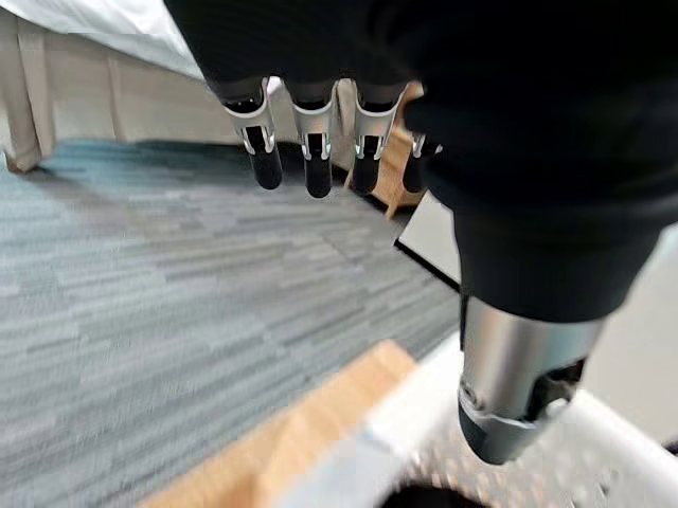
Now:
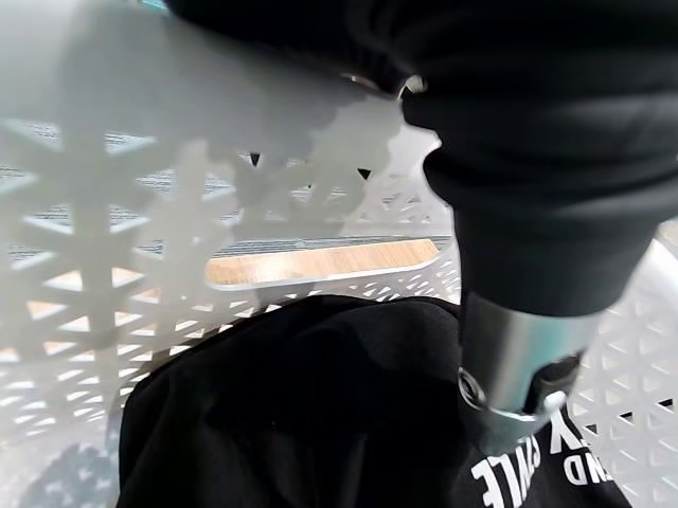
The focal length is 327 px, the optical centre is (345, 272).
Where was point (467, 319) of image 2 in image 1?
on the gripper
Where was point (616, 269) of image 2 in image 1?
on the gripper
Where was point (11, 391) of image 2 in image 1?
out of view
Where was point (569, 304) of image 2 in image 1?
on the gripper
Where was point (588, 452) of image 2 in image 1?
out of view
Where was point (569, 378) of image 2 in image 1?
on the gripper
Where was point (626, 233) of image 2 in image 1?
on the gripper
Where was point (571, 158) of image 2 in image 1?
on the gripper
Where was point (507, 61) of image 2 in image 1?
on the gripper
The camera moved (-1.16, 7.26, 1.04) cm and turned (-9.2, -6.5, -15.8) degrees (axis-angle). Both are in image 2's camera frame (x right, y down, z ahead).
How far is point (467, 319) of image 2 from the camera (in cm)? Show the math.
Match in image 1: it moves with the camera, so can't triangulate
Depth by eye ~ 9.2 cm
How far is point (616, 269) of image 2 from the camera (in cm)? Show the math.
Match in image 1: it moves with the camera, so can't triangulate
Depth by eye ~ 6.7 cm
